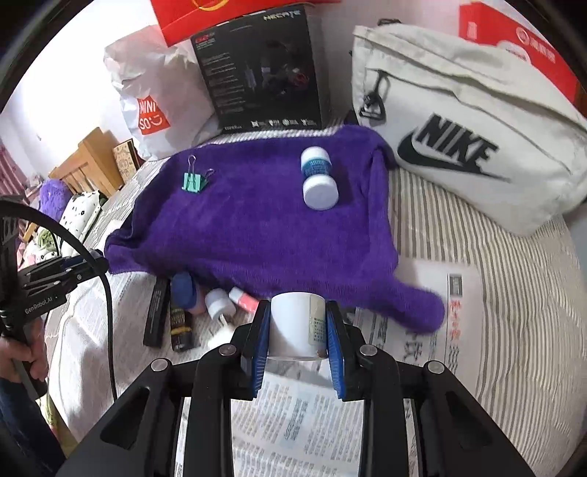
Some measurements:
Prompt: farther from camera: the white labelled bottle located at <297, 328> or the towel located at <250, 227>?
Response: towel

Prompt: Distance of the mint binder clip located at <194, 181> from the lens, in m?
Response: 0.293

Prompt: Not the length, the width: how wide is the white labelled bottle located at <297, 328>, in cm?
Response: 2.5

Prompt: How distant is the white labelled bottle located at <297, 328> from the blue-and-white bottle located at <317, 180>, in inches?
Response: 6.3

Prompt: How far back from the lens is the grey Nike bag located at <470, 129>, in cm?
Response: 15.5

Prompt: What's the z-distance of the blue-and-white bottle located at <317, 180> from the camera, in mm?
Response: 214

